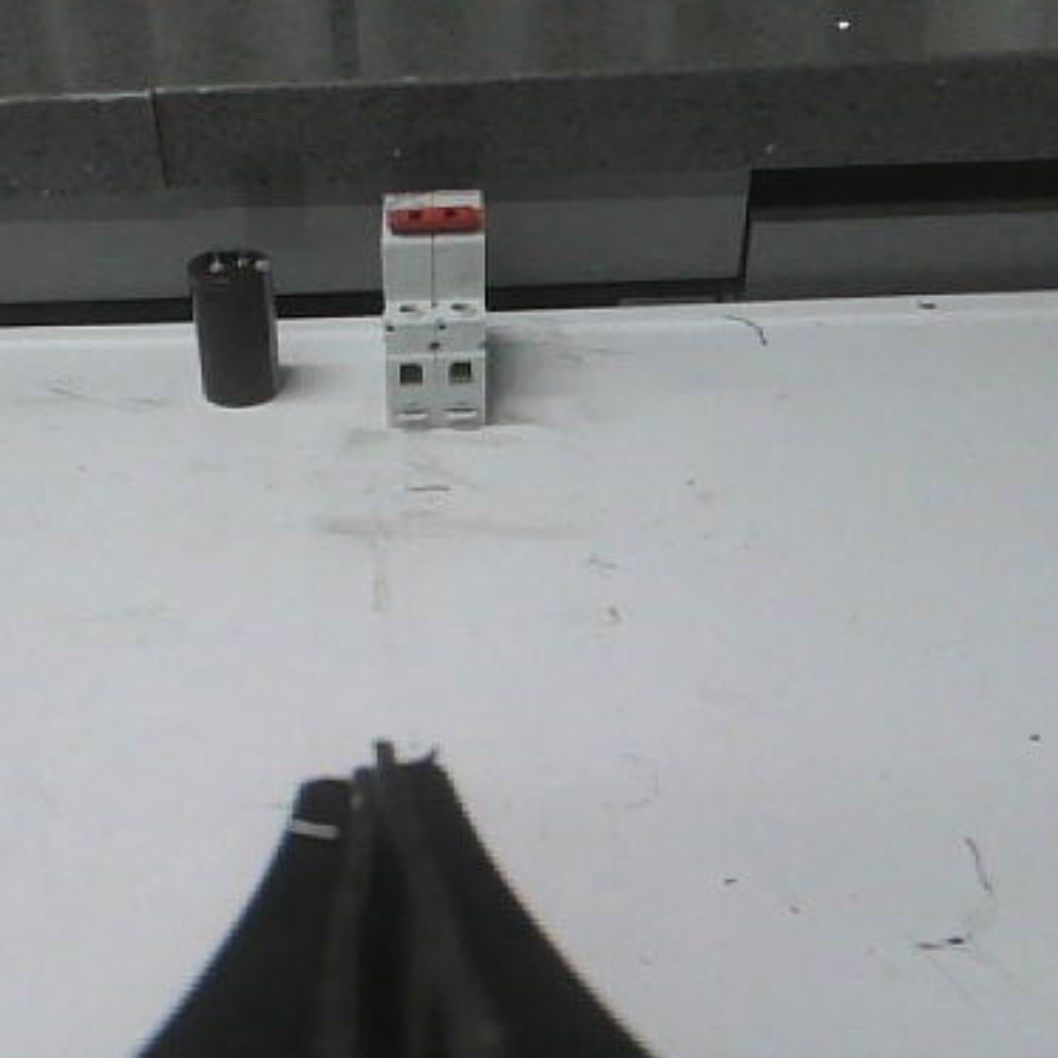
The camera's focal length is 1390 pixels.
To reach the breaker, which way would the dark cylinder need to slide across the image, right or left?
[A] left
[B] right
[B]
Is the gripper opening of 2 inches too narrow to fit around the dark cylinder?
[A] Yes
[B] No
[B]
